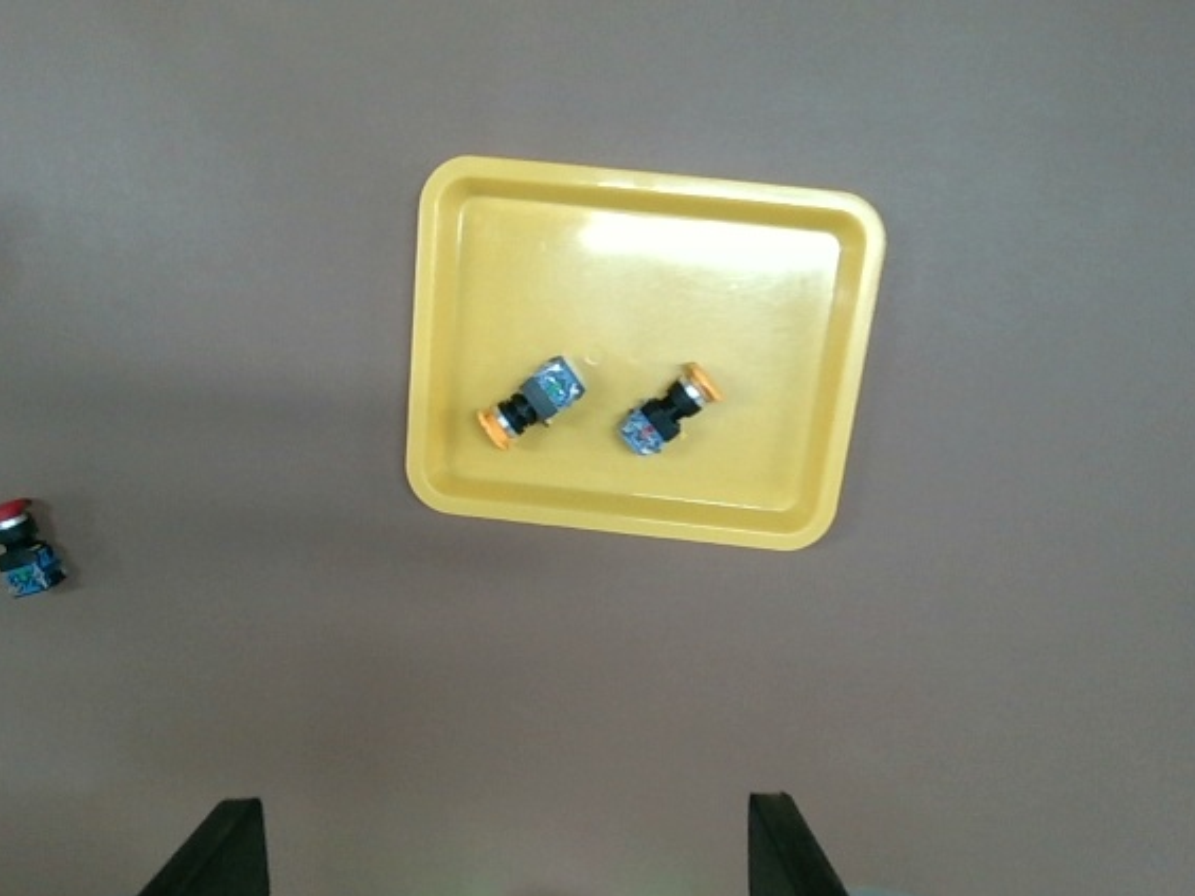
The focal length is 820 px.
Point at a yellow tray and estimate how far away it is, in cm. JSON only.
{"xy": [727, 276], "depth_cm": 61.2}
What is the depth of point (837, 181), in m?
0.588
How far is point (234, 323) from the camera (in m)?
0.649
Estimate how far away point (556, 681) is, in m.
0.705
